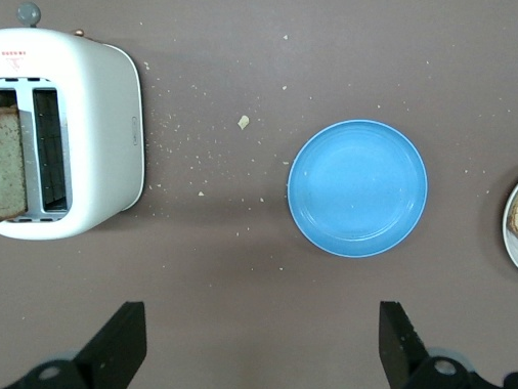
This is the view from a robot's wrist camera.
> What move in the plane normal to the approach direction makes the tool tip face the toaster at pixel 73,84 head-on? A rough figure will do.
left: 21 centimeters, up: 12 centimeters
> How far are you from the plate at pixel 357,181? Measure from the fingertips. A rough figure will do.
43 centimeters
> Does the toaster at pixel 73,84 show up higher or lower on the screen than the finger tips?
higher
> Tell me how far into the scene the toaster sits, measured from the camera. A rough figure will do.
40 centimeters
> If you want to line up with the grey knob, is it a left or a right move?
left
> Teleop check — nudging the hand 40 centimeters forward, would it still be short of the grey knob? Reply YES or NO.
NO
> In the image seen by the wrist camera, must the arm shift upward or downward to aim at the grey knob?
up
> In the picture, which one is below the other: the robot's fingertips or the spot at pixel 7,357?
the spot at pixel 7,357
